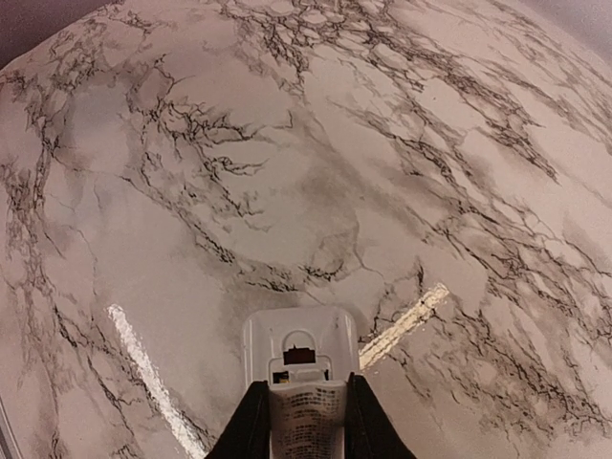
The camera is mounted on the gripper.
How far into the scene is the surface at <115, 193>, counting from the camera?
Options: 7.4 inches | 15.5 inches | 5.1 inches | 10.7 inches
7.4 inches

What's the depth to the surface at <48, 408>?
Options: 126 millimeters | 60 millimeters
126 millimeters

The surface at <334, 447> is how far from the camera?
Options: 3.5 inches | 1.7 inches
3.5 inches

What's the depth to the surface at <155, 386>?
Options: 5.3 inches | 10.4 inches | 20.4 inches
5.3 inches

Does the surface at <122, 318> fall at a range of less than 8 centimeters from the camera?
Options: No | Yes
No

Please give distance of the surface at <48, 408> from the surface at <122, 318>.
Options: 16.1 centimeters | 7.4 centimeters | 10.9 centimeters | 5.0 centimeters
7.4 centimeters

